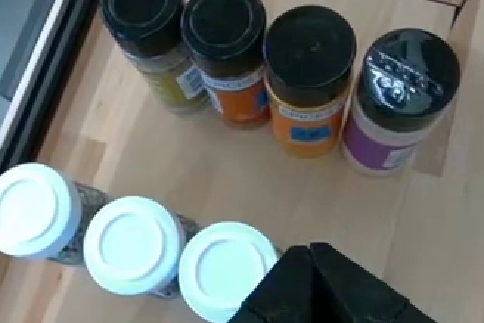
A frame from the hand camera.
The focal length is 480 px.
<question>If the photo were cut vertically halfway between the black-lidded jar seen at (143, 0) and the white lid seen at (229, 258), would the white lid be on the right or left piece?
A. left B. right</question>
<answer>B.</answer>
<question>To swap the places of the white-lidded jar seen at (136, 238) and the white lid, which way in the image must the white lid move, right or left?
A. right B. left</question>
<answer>B.</answer>
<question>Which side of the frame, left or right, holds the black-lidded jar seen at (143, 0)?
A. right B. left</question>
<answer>B.</answer>
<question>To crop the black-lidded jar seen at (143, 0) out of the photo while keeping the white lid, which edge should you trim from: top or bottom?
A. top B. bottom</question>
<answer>A.</answer>
